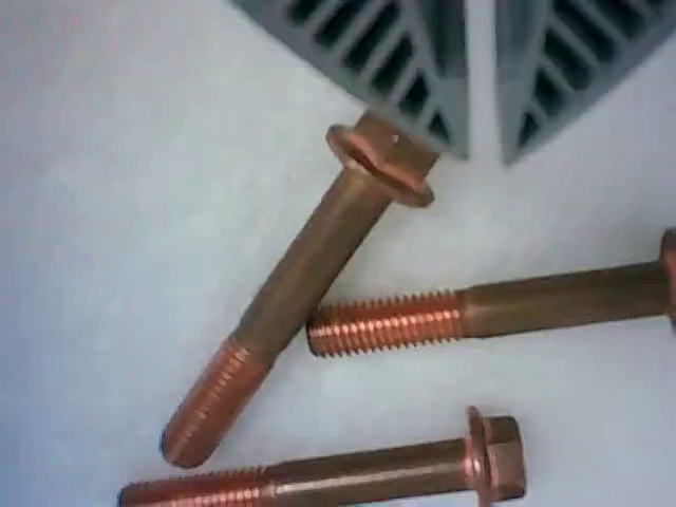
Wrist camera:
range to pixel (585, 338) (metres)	0.157
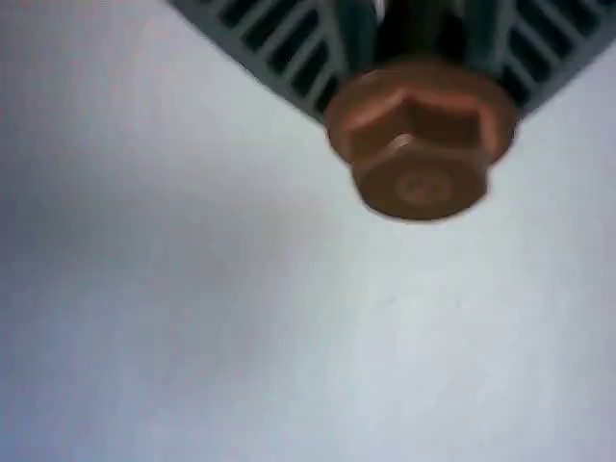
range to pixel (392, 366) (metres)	0.276
